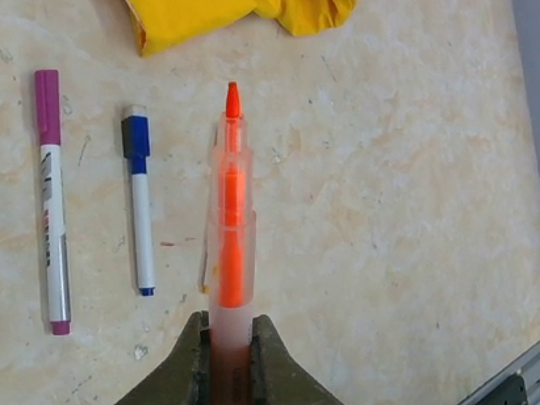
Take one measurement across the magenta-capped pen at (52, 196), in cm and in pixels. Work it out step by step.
Physical size: about 13.8 cm
Opposite edges: (46, 70), (60, 335)
Size in pixels = sqrt((60 - 46)^2 + (335 - 70)^2) = 265 px
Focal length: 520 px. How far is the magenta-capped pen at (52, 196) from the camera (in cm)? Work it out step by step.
Depth = focal length * physical size / size in pixels = 520 * 13.8 / 265 = 27.1 cm
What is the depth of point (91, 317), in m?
0.286
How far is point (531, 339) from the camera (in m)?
0.616
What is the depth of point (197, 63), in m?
0.338
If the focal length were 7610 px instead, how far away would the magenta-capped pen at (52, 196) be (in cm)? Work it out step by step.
Depth = focal length * physical size / size in pixels = 7610 * 13.8 / 265 = 396.3 cm
